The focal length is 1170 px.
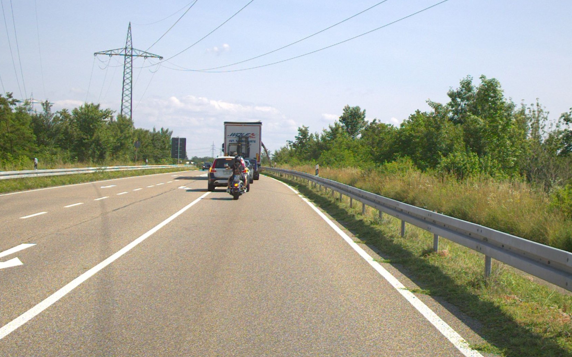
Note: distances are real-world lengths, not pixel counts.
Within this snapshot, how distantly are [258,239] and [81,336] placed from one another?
458 inches

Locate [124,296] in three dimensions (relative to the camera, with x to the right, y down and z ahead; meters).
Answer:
(-1.73, 1.26, 12.65)

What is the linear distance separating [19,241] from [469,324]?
10909mm

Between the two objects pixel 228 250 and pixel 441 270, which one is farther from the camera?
pixel 228 250

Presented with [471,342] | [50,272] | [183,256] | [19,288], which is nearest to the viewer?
[471,342]

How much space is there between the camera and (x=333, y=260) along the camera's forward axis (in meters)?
17.3

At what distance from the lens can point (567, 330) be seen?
32.0 feet

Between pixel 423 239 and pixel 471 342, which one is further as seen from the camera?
pixel 423 239

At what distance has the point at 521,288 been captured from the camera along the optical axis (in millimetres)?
13235

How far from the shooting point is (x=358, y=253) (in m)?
18.7

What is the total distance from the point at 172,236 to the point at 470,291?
9.80m

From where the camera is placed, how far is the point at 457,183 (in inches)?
1617

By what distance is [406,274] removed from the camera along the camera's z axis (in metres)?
15.3

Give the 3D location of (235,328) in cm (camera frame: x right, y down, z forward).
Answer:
(-45, 133, 1043)

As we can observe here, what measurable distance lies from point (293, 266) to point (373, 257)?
204cm

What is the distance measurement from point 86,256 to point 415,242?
5649 mm

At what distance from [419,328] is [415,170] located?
46.3 meters

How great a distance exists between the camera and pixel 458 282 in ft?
45.2

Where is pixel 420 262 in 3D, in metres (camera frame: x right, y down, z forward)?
(1.89, 1.17, 16.55)

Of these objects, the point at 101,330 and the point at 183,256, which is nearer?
the point at 101,330

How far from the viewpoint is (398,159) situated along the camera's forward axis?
69.2 m

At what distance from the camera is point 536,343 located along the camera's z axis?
930 centimetres

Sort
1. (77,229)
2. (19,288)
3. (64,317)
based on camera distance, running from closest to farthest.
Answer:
(64,317)
(19,288)
(77,229)
